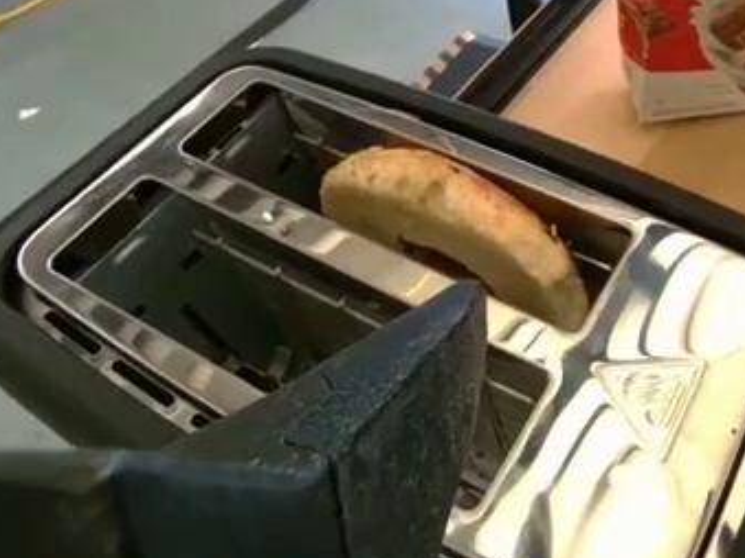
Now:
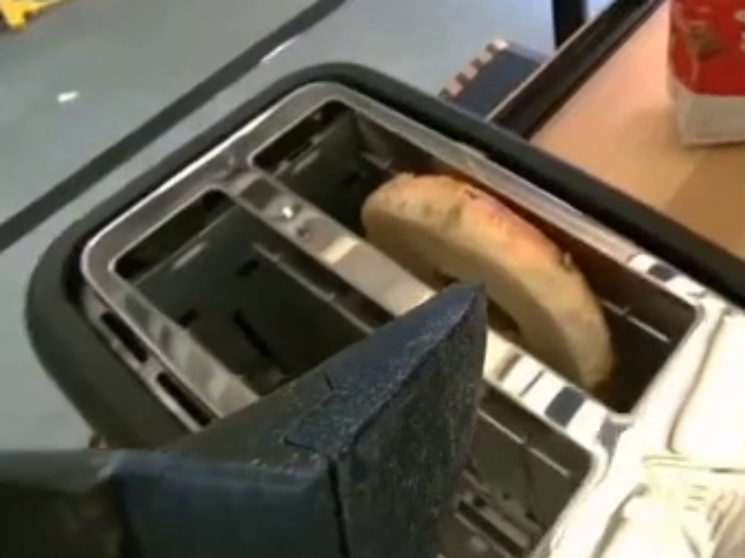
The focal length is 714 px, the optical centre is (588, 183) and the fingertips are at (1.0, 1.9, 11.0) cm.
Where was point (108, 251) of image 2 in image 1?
[44, 250]
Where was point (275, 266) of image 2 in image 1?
[219, 249]
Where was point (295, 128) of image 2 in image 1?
[220, 114]
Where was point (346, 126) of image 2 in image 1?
[274, 107]
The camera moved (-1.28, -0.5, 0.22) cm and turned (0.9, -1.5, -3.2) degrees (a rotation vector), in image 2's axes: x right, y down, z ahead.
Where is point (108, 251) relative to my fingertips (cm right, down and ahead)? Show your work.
In image 1: (44, 250)
Lens distortion: small
Without the rotation = (44, 250) rotated by (-0.9, 1.5, 3.2) degrees = (69, 230)
Parallax in x = 69 − 108 = -39 px
Pixels from centre = 69 − 588 = -519 px
Depth = (focal length × move right − pixels from centre × move ahead) / parallax = (714 × (-1.28) − (-519) × 0.22) / (-39) = (-913.92 − (-114.18)) / (-39) = -799.74 / (-39) = 20.5 cm
Right of the camera ≈ -14.0 cm
Down from the camera ≈ 2.0 cm
From the fingertips = (right, down, depth) − fingertips = (-14.0, 2.0, 20.5) − (1.0, 1.9, 11.0) = (-15.0, 0.1, 9.5) cm
Is that point where the fingertips would close? no
